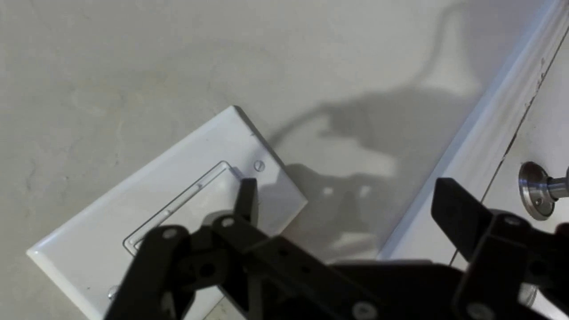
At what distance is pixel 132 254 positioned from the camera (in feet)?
0.51

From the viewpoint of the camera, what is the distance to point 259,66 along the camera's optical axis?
8.75 inches

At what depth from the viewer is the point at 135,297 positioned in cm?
8.1

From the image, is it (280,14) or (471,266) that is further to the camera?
(280,14)

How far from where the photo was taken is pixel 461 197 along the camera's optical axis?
13.7 centimetres

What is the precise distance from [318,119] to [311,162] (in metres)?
0.03

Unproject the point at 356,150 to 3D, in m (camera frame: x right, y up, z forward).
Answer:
(0.054, 0.008, 0.252)

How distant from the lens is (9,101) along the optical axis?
150 mm

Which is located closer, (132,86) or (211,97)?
(132,86)

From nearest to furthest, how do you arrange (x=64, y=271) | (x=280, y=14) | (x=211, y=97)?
(x=64, y=271) < (x=211, y=97) < (x=280, y=14)

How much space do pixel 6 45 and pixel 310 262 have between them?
0.571 feet

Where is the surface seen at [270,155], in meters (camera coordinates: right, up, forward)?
(-0.010, 0.003, 0.206)

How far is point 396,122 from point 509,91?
0.19m

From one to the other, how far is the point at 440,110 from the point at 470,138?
0.04 meters

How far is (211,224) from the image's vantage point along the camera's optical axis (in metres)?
0.11

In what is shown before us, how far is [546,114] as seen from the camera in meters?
0.45

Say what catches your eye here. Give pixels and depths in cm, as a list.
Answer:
- plate (147, 196): 16.5 cm

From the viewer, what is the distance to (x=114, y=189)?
161mm
